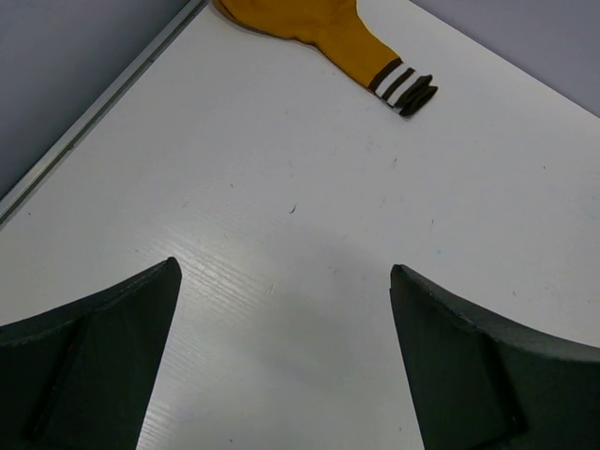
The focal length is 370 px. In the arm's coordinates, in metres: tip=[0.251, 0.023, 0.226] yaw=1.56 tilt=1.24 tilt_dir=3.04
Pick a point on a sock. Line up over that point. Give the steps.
Sock: at (330, 25)
Going straight down, the gripper lands at: (236, 320)
Gap right in the picture ≈ 0.094 m
Gap up in the picture ≈ 0.377 m
Picture right, in the arm's axes = (cos(yaw), sin(yaw)) = (cos(1.56), sin(1.56)) = (0.011, 1.000)
Picture up, in the arm's axes = (-sin(yaw), cos(yaw)) = (-1.000, 0.011)
Move = gap right · picture right + gap up · picture up = 0.094 · (0.011, 1.000) + 0.377 · (-1.000, 0.011) = (-0.376, 0.098) m
Target = tip + move = (0.251, 0.023) + (-0.376, 0.098) = (-0.125, 0.121) m
Length of the move = √((-0.376)² + 0.098²) = 0.389 m
Lined up before the move (within 0.02 m)? 0.389 ≥ 0.02, so no
